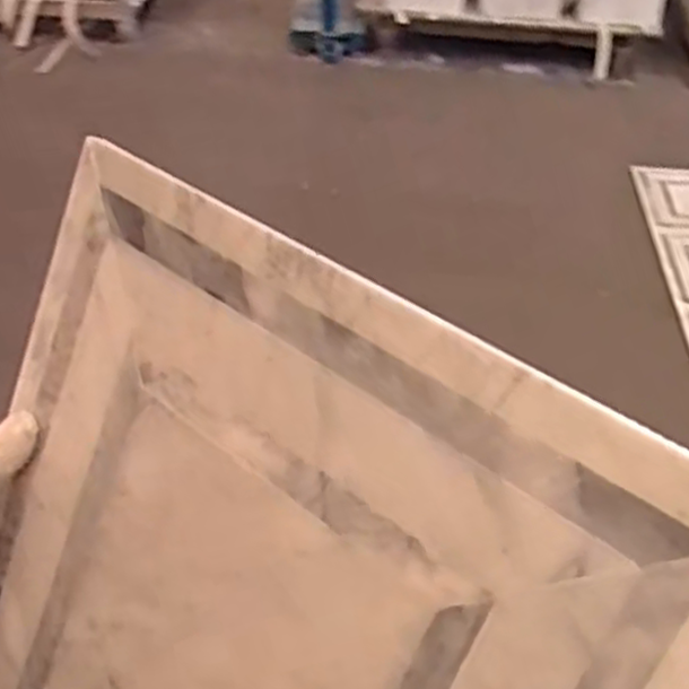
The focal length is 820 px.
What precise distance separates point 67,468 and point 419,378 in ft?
0.797

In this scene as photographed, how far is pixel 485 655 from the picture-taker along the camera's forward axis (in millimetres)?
297

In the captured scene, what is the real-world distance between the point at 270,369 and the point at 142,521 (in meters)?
0.120

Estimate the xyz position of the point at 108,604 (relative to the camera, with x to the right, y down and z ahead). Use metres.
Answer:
(-0.129, 0.143, 0.439)

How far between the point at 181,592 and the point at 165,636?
27 millimetres

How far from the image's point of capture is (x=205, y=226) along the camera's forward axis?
16.08 inches

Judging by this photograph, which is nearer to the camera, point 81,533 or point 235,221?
point 235,221

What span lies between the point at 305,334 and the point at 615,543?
0.159 meters

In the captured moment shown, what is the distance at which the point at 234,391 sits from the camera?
0.387 metres

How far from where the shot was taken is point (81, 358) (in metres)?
0.462

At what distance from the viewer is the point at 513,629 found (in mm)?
291

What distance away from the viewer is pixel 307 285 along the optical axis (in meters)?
0.363

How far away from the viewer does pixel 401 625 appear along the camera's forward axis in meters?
0.320

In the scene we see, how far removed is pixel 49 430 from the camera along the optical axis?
476 mm

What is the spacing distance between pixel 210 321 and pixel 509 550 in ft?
0.601

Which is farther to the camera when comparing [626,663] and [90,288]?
[90,288]

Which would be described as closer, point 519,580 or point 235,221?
point 519,580

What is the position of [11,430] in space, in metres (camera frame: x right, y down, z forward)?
(-0.190, 0.051, 0.475)

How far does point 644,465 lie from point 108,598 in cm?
30.3

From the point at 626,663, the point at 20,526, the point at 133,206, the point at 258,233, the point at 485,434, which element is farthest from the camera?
the point at 20,526

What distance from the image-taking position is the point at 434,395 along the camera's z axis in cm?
32.0

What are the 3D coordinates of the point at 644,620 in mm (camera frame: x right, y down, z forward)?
(101, 93, 262)

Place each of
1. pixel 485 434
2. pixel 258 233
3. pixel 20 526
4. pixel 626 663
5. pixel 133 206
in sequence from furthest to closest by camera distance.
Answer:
pixel 20 526 → pixel 133 206 → pixel 258 233 → pixel 485 434 → pixel 626 663
